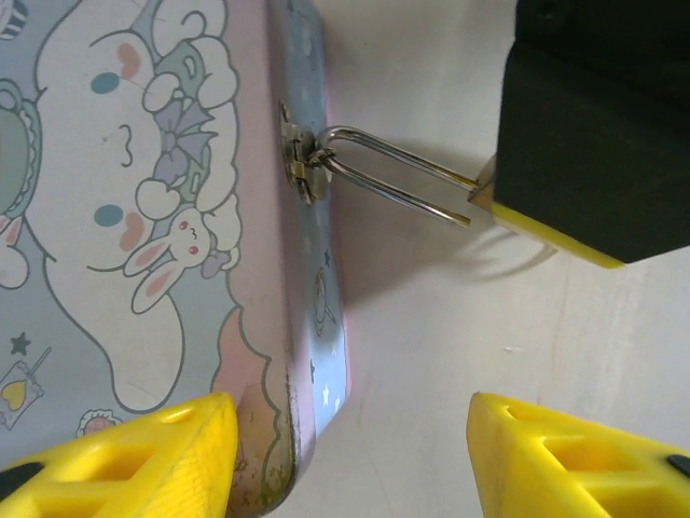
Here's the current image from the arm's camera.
L/R offset from the fingertips to the tin at (129,216) (centimeters): left: 6
pre-approach end effector alignment for the shackle at (394,178) (centimeters): right: 2, up: 3
camera depth of the tin at (129,216) (centimeters): 12
gripper approach distance the shackle at (394,178) (centimeters): 9
